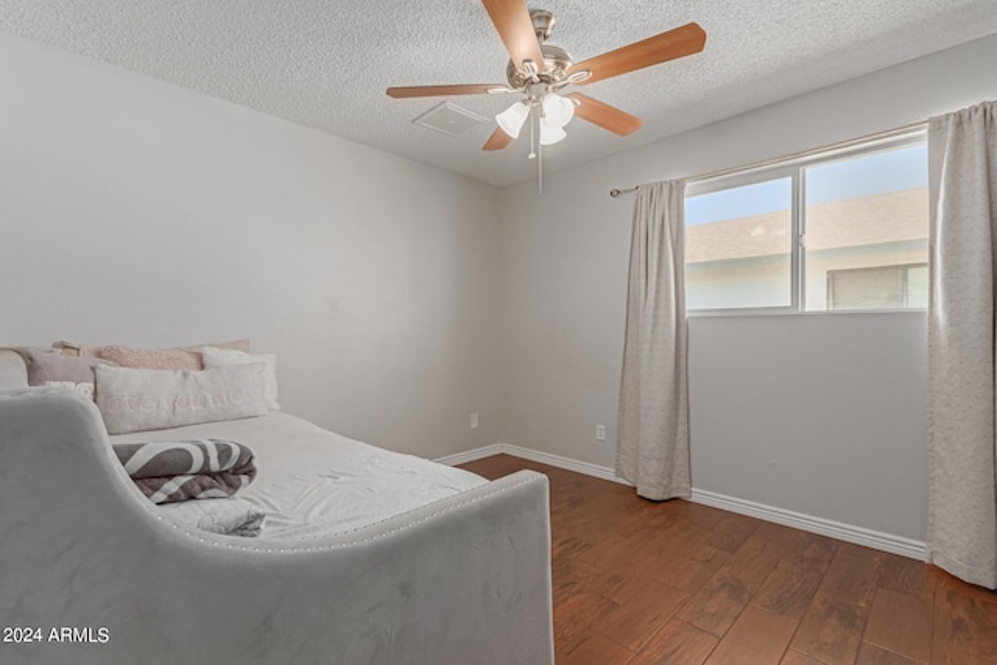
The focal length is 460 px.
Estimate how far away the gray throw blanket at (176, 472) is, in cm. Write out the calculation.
Edge pixels: (127, 474), (257, 468)
Actual size ≈ 24.0 cm
Size in the image = √((257 − 127)² + (474 − 468)²) = 130 px
Distance from the camera = focal length × actual size / size in the image = 460 × 24.0 / 130 = 84.9 cm
